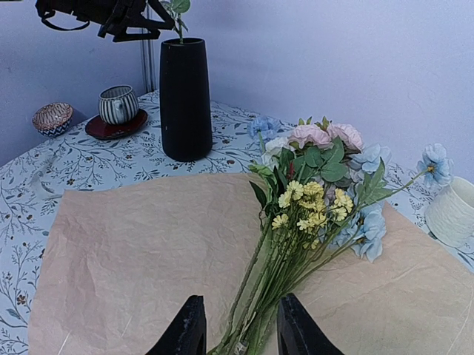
The side of the gripper that the black vase at 185,101 is on is the left.
Relative to the jaws, the side-to-side position of the pale blue bloom at 435,160 is 275 mm right.
The vertical component of the black vase at 185,101's offset from the gripper axis, in the wrist image, is 30 mm up.
The axial distance from the jaws to the black vase at 185,101 is 341 mm.
Measured sideways from the fingers, the position of the green leaf at 333,171 is 137 mm right.
